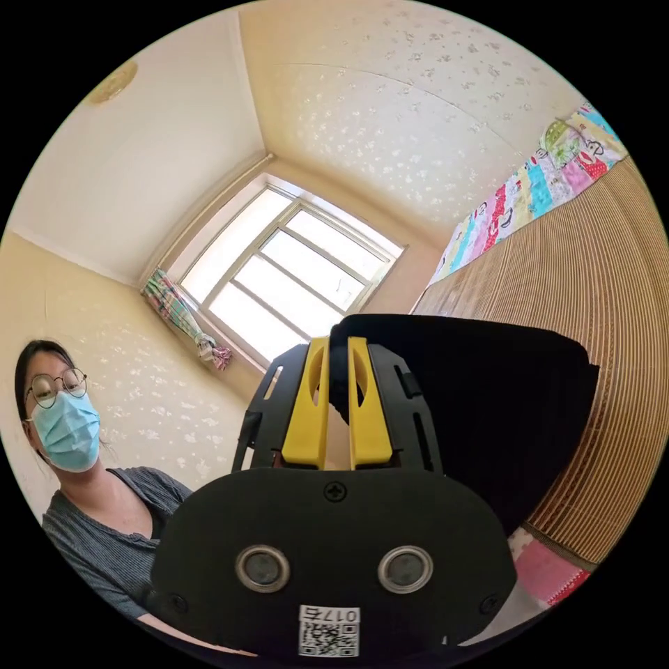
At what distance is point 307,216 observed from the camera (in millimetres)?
2169

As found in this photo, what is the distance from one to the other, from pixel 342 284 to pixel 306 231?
0.835 meters

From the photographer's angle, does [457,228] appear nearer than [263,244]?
Yes

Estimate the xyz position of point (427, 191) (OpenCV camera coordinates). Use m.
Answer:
(0.847, -1.361, 1.352)

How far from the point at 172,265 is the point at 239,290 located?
3.073 feet

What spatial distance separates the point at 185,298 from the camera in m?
1.810

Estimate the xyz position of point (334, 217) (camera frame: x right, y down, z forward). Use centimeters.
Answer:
(0.4, -150.4, 210.2)

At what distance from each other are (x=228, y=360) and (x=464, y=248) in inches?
88.79

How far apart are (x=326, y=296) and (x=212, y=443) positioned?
5.683ft

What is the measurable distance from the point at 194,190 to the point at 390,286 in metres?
2.596

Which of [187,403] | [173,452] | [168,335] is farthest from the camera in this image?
[168,335]

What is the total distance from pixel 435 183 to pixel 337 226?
4.050 feet

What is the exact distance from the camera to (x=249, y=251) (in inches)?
82.62

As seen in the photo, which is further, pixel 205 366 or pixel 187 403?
pixel 205 366

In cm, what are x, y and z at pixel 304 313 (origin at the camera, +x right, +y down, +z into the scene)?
(-32.1, -30.0, 208.1)

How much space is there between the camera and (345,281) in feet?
6.959

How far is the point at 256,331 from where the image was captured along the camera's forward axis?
81.15 inches

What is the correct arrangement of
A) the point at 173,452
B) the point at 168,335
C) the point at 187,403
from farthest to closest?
1. the point at 168,335
2. the point at 187,403
3. the point at 173,452

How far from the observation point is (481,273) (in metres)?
0.704

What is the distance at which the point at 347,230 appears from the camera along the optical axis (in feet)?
6.961

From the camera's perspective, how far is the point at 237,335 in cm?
201.6

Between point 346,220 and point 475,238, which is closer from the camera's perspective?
point 475,238

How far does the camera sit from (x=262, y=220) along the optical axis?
213.2 centimetres
